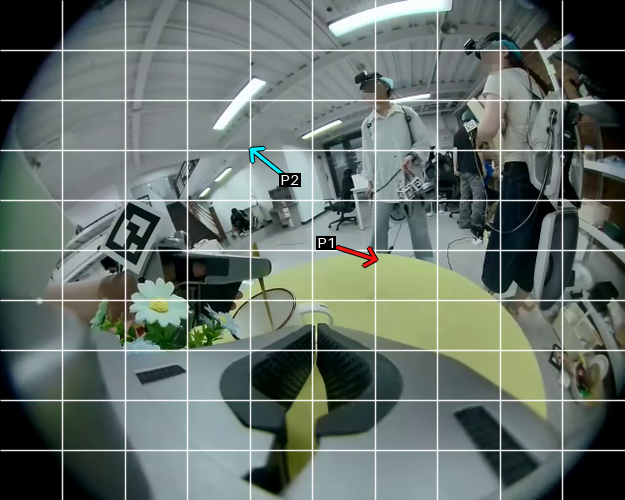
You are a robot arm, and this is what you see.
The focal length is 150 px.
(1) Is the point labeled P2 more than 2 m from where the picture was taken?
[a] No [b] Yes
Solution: b
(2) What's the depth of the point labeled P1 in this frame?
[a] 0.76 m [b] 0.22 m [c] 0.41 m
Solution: c
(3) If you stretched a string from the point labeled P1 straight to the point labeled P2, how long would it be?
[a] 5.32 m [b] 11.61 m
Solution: a
